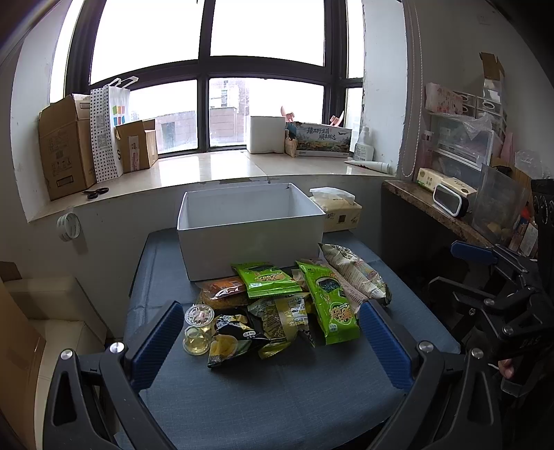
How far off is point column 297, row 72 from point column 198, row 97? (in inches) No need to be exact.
roughly 21in

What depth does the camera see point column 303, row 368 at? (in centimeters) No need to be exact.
roughly 27cm

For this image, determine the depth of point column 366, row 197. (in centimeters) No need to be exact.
roughly 75cm

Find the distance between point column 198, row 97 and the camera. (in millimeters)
roughly 835mm

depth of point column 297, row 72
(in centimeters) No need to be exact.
roughly 88cm

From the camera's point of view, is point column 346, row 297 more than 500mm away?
no

